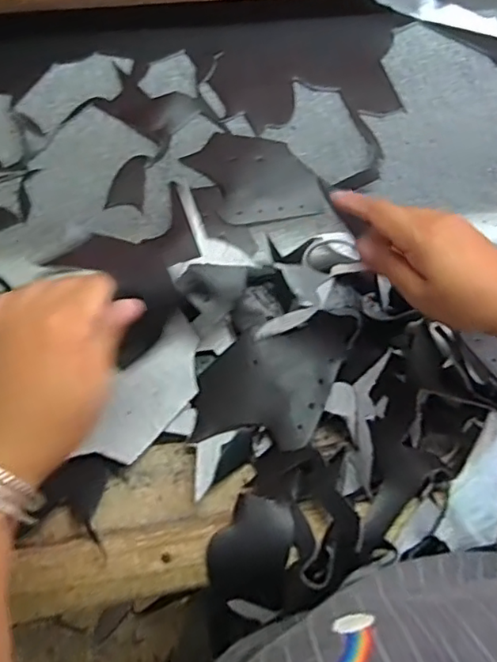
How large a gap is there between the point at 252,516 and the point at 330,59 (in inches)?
17.95

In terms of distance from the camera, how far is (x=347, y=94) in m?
0.570

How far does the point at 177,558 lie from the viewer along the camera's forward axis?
17.13 inches

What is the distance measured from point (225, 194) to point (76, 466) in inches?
10.22

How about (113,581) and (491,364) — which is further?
(491,364)

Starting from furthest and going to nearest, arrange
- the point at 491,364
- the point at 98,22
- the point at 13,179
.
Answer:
the point at 98,22 → the point at 13,179 → the point at 491,364

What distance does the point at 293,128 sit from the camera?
1.823ft

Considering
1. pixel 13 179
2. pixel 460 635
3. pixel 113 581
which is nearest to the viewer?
pixel 460 635

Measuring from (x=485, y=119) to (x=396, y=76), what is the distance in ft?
0.351

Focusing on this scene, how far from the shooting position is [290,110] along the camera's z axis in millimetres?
562

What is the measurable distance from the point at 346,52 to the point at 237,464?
0.442 m

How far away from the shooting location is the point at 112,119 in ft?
1.802

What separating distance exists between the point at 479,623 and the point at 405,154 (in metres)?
0.415

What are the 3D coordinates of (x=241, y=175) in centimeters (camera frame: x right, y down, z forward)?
(-0.6, -15.6, 53.8)

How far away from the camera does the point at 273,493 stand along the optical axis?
48.7 cm

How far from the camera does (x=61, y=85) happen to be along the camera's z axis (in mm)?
563

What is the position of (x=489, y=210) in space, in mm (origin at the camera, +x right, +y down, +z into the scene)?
(238, -121, 541)

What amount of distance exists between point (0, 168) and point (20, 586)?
1.133 ft

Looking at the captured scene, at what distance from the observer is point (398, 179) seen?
1.780 feet

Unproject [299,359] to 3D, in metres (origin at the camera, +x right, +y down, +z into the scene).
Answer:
(0.044, 0.017, 0.509)

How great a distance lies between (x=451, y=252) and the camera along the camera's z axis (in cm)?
37.3

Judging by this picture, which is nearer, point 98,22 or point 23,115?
point 23,115
